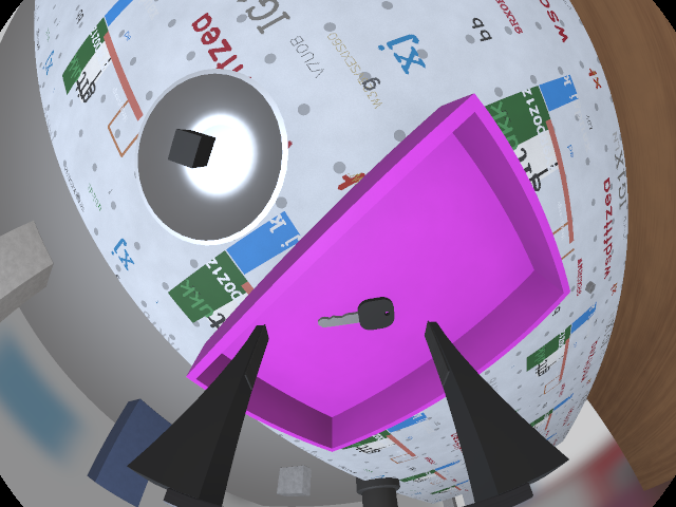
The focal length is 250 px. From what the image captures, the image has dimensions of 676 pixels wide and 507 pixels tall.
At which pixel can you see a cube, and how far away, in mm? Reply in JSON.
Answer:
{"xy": [191, 148], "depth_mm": 118}

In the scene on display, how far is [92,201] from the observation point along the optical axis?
0.482 ft

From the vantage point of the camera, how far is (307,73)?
4.90 inches

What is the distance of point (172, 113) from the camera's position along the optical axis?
0.376 feet

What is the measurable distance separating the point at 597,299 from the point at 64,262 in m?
2.586

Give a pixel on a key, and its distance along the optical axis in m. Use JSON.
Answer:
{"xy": [364, 315], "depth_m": 0.180}

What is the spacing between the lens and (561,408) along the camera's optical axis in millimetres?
307

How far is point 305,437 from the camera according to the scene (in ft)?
0.634

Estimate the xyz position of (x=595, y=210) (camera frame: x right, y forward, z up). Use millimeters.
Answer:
(258, 155, 43)

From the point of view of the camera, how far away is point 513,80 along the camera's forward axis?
0.120 meters

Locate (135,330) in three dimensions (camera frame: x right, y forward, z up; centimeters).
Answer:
(-140.8, 129.7, -53.3)

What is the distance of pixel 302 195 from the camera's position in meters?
0.154

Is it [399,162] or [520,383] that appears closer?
[399,162]

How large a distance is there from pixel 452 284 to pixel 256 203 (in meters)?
0.149

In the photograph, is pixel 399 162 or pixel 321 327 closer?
pixel 399 162

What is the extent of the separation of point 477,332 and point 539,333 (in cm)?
10.9

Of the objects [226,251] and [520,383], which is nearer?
[226,251]

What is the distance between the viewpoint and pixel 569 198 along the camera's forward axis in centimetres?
15.1

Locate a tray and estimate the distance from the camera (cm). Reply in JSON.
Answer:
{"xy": [412, 255], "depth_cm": 16.7}

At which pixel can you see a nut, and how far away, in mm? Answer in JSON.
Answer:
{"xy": [590, 287], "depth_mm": 181}

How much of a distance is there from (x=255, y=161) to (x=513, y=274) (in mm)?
213

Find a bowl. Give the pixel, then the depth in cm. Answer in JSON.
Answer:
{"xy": [230, 167], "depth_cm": 14.2}
